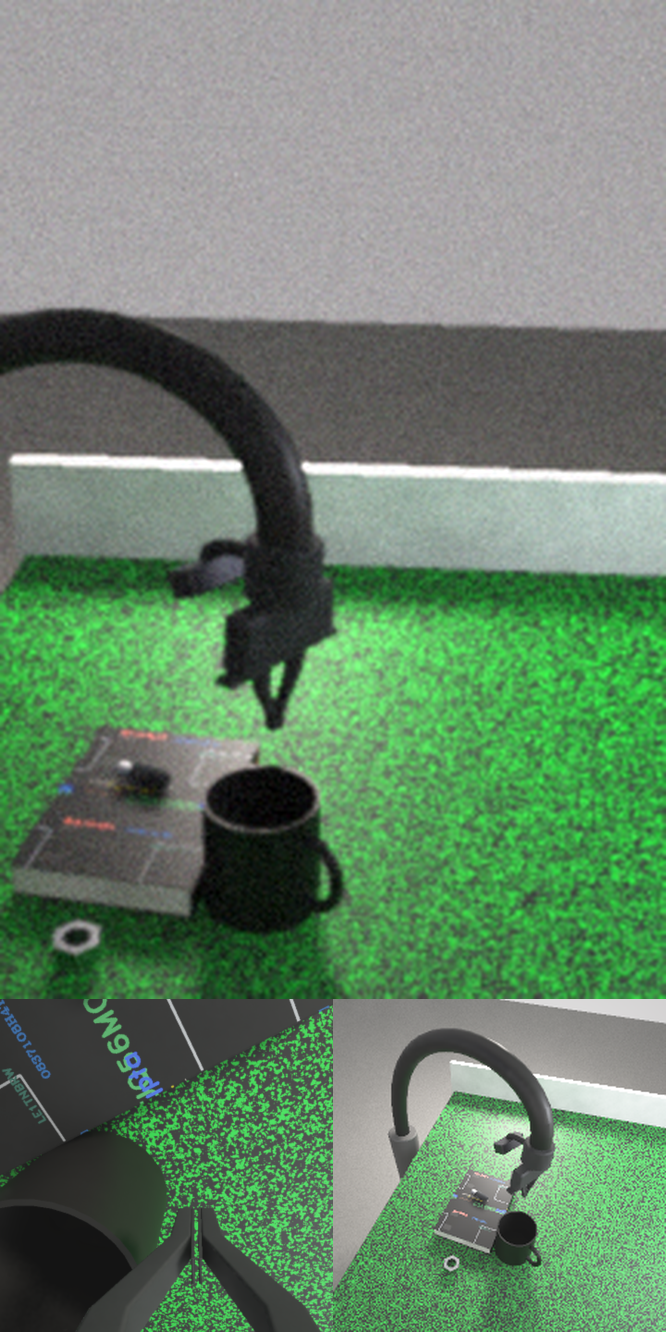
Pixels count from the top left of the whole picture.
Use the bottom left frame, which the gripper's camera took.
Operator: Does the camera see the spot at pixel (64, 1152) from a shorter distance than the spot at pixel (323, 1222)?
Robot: Yes.
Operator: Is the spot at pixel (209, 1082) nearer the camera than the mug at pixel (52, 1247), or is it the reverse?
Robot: spot at pixel (209, 1082)
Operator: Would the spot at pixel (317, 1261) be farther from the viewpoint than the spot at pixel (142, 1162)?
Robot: Yes.
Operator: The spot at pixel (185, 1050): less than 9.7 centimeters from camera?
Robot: No.
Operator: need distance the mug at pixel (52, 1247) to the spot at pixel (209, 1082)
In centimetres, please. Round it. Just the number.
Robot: 15
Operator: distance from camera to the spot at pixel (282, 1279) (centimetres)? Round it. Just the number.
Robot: 25
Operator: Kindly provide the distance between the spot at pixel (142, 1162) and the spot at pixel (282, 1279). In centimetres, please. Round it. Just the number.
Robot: 14
